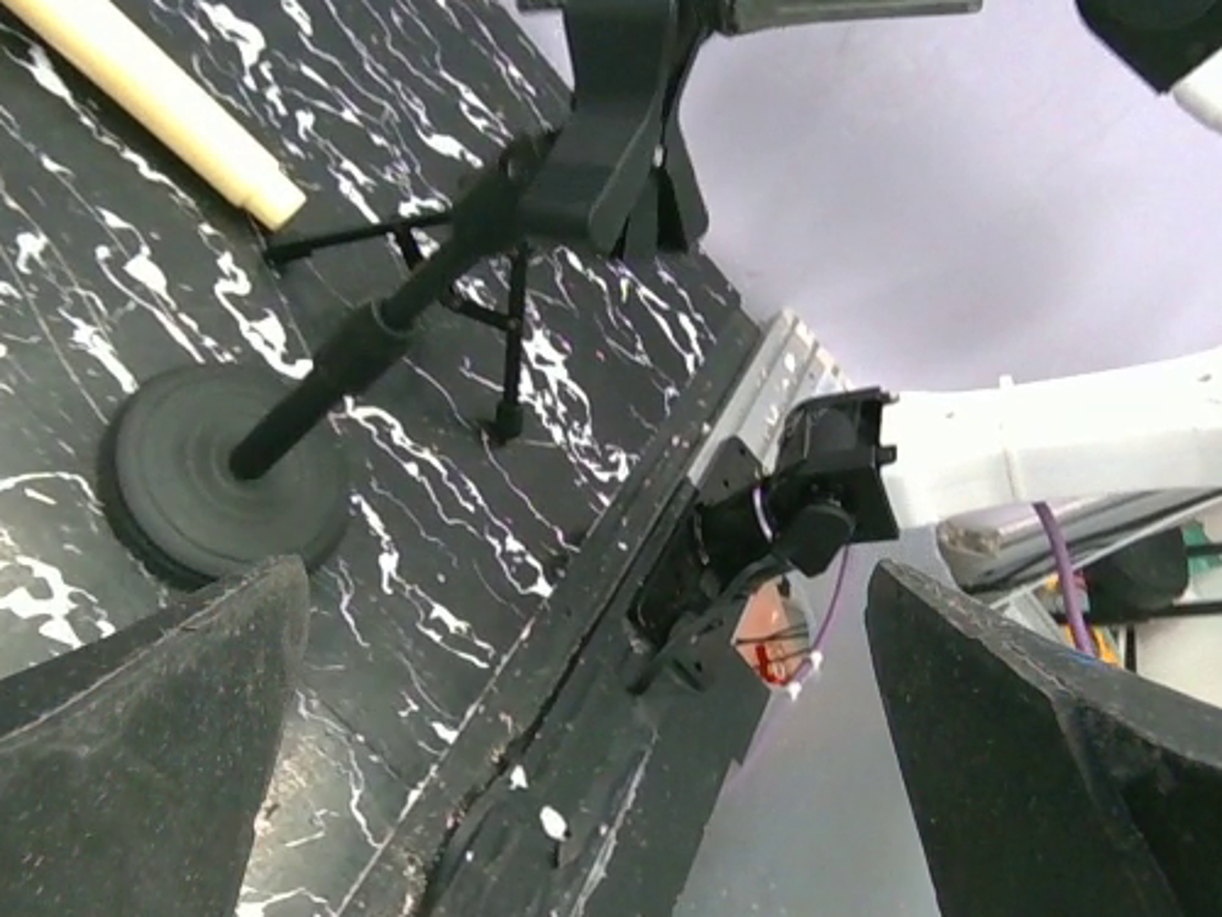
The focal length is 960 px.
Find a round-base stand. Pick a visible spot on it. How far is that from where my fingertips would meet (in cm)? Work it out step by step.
Where the fingertips would meet: at (585, 582), depth ~ 14.9 cm
Round-base stand: at (201, 524), depth ~ 41.0 cm
Ahead = object depth - fingertip depth = 41.0 - 14.9 = 26.1 cm
Right of the fingertips ~ -16.8 cm
Down from the fingertips ~ 0.7 cm
Total distance = sqrt(ahead**2 + right**2 + down**2) = sqrt(26.1**2 + (-16.8)**2 + 0.7**2) = 31.0 cm
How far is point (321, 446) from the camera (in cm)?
46.6
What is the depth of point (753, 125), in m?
0.74
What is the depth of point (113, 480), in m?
0.39
